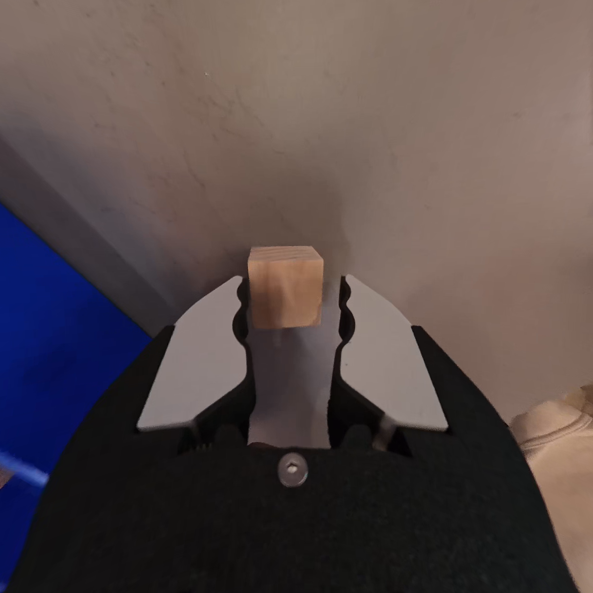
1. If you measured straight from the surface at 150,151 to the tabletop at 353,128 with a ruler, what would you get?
4.4 inches.
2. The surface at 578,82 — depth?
5.6 inches.
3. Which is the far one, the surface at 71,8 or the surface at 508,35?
The surface at 508,35.
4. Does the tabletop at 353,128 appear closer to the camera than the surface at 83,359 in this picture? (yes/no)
No.
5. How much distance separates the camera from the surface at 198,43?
4.7 inches.
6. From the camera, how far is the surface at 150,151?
5.2 inches.
